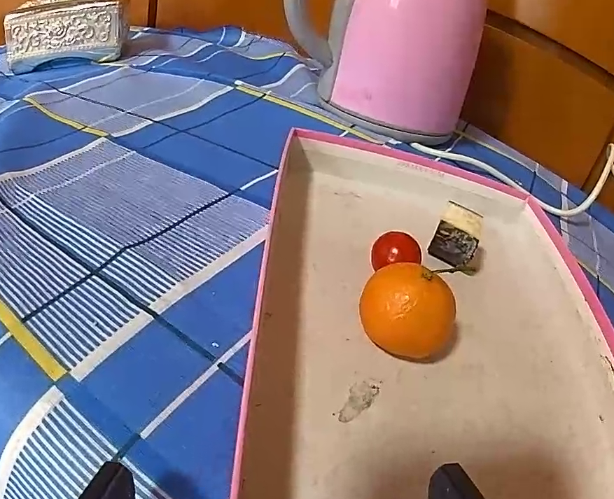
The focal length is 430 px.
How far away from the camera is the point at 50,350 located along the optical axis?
0.145m

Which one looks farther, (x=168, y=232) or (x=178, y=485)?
(x=168, y=232)

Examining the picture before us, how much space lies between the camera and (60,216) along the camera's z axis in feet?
0.706

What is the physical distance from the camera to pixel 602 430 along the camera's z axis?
0.169 m

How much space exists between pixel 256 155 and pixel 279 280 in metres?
0.144

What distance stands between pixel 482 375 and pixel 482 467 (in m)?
0.048

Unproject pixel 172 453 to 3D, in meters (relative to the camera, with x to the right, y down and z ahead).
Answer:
(-0.044, 0.066, 0.124)

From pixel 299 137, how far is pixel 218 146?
0.222 feet

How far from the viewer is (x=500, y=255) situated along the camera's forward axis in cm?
27.2

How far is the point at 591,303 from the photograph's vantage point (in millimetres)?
211

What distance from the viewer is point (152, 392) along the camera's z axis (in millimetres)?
141

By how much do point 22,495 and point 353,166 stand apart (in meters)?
0.269

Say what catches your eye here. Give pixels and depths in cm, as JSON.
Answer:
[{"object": "silver tissue box", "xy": [67, 32], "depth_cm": 46.3}, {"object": "red tomato", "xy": [396, 250], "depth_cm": 20.6}, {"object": "pink-rimmed tray", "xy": [431, 455], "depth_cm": 14.3}, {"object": "pink kettle", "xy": [396, 8], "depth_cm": 32.3}, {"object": "dark cube", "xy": [456, 239], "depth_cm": 22.8}]

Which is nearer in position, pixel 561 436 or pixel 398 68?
pixel 561 436

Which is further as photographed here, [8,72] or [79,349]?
[8,72]

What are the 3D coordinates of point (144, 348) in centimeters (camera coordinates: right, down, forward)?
(-6.3, 3.7, 15.6)

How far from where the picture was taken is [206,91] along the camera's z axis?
1.350ft

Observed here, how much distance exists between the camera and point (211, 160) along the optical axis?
0.296 m
